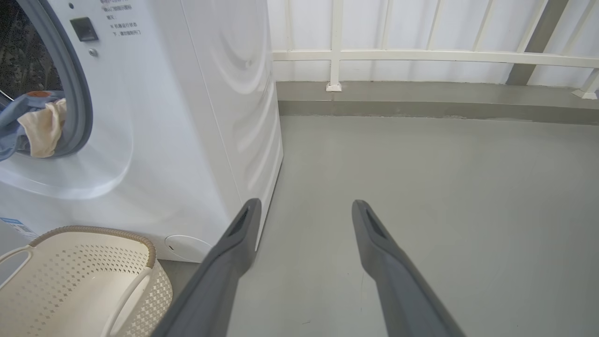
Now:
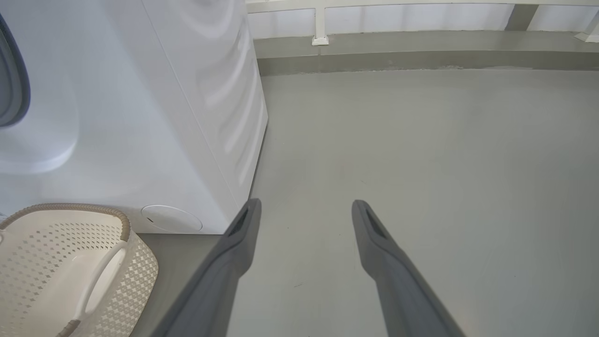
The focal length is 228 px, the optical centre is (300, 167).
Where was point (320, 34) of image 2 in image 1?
[334, 81]
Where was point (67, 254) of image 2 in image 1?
[85, 274]
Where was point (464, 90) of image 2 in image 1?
[468, 139]
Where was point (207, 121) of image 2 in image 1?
[237, 164]
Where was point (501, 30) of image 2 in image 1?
[503, 83]
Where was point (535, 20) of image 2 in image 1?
[534, 76]
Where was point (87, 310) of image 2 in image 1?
[111, 332]
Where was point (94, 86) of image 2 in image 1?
[154, 136]
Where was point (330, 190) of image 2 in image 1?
[340, 229]
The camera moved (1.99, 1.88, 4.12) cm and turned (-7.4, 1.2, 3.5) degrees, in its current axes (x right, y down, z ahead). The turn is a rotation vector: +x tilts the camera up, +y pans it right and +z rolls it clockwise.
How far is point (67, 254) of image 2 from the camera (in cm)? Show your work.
In image 1: (85, 274)
Lens distortion: too large to triangulate
Estimated depth: about 43.4 cm
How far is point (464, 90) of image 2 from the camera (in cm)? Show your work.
In image 1: (468, 139)
Lens distortion: small
With the camera's turn undone = (468, 139) rotated by (7.4, -1.2, -3.5) degrees = (462, 99)
Disparity in y = 99 - 90 = 9 px, too small to triangulate
Estimated depth: about 70.5 cm
